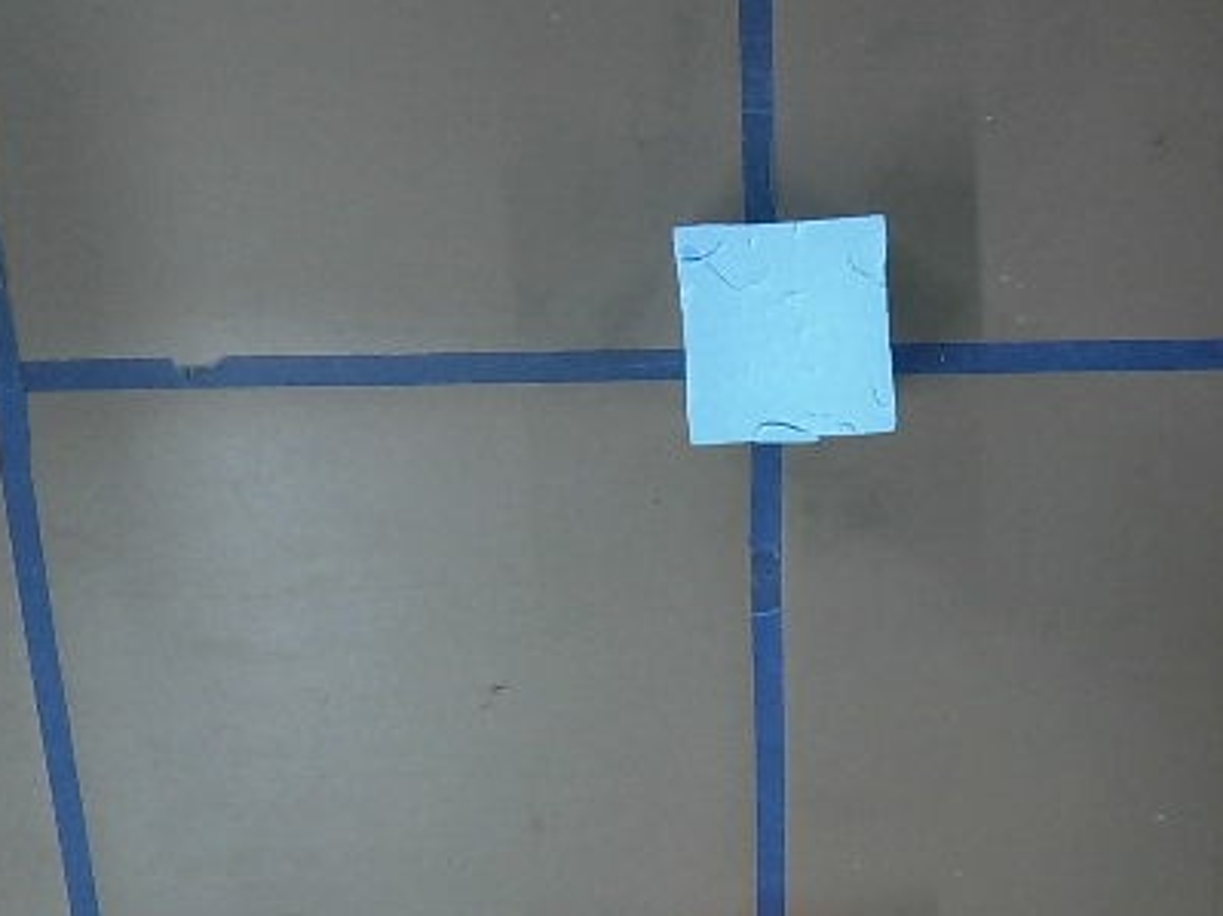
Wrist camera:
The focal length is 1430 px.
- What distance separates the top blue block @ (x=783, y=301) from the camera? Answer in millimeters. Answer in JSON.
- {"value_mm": 395}
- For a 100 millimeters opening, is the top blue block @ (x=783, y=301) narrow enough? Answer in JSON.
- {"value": true}
